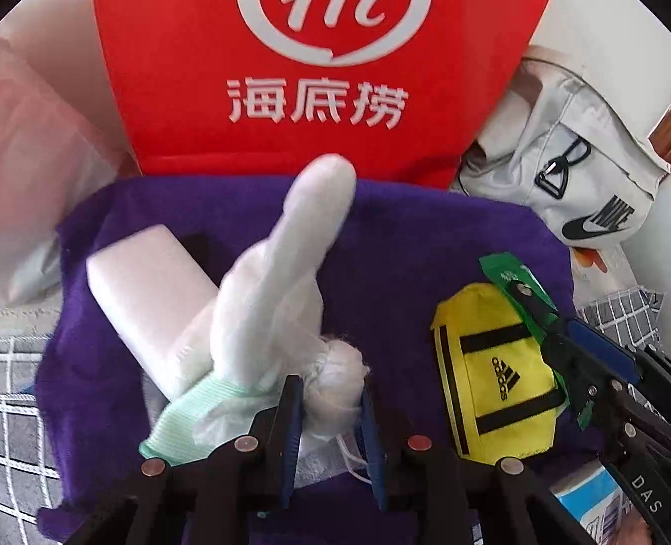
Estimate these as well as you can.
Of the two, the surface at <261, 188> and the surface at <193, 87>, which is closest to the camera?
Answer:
surface at <193, 87>
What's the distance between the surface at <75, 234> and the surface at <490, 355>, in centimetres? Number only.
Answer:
25.4
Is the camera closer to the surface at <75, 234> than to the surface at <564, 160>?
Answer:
Yes.
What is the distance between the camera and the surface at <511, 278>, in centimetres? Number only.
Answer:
16.8
